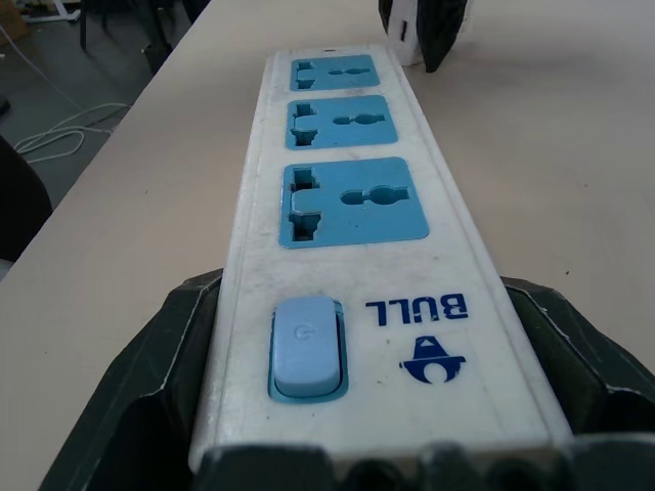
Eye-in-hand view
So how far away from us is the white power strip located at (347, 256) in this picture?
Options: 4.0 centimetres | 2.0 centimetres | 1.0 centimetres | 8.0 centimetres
8.0 centimetres
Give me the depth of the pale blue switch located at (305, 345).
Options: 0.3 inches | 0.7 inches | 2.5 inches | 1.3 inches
2.5 inches
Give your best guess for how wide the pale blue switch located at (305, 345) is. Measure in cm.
1.0 centimetres.
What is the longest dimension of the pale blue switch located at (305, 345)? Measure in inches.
0.6 inches.
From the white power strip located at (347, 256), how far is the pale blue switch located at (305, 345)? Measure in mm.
22 millimetres.
